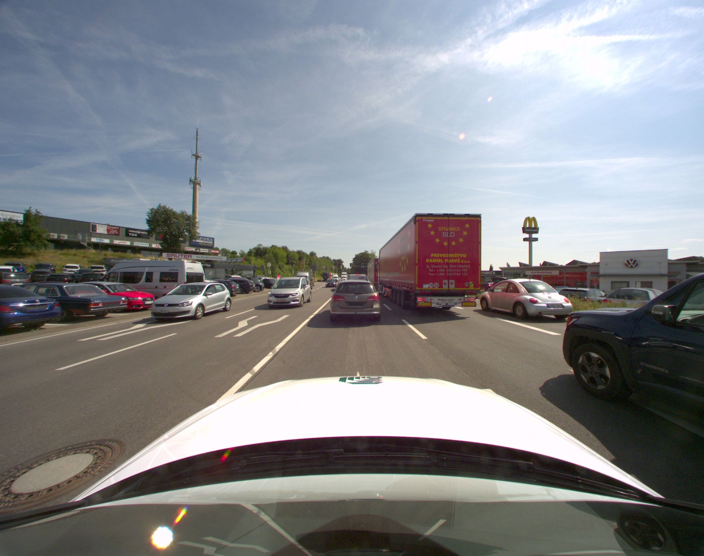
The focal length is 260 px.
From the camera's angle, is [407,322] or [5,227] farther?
[5,227]

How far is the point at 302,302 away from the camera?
48.2 feet

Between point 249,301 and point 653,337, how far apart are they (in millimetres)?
18608

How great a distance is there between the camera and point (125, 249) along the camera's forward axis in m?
66.1

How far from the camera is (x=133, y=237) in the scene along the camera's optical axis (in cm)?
6738

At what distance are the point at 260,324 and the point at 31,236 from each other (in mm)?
65798

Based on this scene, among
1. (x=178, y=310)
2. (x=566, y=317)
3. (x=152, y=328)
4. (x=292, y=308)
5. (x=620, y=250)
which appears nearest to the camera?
(x=566, y=317)

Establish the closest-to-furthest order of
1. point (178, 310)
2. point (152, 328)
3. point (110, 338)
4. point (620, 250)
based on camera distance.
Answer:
point (110, 338) < point (152, 328) < point (178, 310) < point (620, 250)

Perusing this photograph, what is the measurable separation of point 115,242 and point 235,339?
79.1 metres

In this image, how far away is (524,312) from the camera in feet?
30.8

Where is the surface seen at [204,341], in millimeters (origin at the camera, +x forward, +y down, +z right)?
(6596, 1602, -3818)

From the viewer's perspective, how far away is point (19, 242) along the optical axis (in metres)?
46.2

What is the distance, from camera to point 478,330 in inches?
294

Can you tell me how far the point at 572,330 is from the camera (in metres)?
3.58

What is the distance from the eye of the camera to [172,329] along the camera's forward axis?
27.1ft

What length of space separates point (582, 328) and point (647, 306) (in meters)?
0.98

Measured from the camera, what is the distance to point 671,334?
2.52m

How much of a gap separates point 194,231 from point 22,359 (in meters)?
65.0

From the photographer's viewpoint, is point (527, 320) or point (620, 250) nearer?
point (527, 320)

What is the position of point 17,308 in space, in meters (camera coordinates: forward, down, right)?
(7.63, 0.92, -9.84)

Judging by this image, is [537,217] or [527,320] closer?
[527,320]

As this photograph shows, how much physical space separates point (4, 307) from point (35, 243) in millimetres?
61990

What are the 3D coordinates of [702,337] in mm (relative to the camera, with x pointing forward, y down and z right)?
(2279, 521, 2993)
